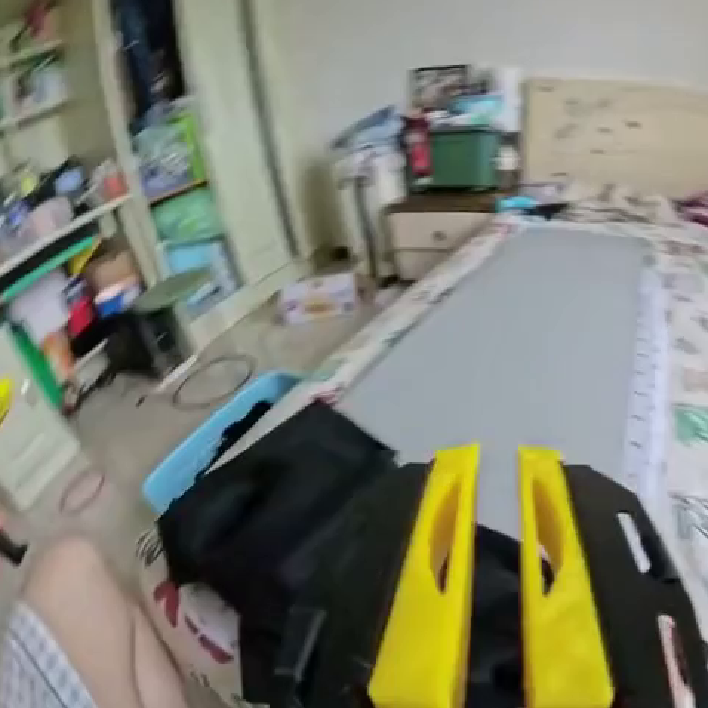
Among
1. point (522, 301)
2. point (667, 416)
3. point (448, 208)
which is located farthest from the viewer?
point (448, 208)

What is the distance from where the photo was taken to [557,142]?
1.91 meters

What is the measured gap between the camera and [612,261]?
3.479ft

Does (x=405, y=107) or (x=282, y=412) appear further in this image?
(x=405, y=107)

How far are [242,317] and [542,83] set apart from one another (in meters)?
2.13

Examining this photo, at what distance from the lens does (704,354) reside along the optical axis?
595 millimetres

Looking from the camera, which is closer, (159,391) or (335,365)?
(335,365)

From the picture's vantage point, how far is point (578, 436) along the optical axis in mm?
487

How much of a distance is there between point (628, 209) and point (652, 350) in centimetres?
116.9

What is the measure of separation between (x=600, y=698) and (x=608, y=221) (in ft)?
5.96

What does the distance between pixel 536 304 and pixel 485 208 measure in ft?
3.72

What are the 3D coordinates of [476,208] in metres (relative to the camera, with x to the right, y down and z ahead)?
(0.520, -0.692, 1.856)

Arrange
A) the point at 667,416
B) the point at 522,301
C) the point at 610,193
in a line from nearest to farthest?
1. the point at 667,416
2. the point at 522,301
3. the point at 610,193

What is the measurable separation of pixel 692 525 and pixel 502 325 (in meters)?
0.54

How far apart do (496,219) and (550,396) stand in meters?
1.26

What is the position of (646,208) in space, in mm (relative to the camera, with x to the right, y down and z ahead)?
(1147, -691, 1432)

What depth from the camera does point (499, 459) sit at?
0.48 metres

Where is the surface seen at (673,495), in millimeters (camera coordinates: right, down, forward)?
(375, 156, 371)

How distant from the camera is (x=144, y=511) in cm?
134.1

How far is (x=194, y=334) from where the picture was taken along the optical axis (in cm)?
240.1

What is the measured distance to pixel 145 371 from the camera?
2.23 m

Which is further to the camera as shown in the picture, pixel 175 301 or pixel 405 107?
pixel 405 107

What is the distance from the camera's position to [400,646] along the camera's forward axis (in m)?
0.06
